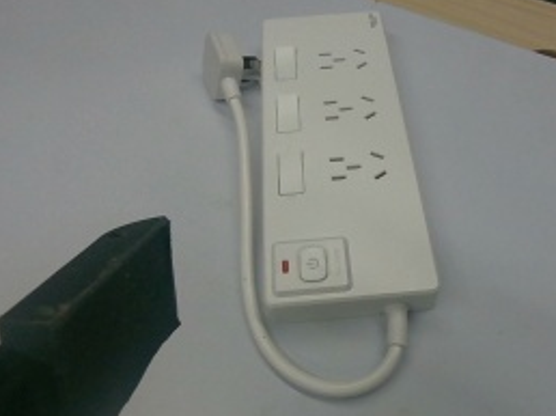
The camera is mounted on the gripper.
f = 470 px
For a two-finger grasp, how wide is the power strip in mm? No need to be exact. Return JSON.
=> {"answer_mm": 82}
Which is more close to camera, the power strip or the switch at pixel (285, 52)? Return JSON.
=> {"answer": "power strip"}
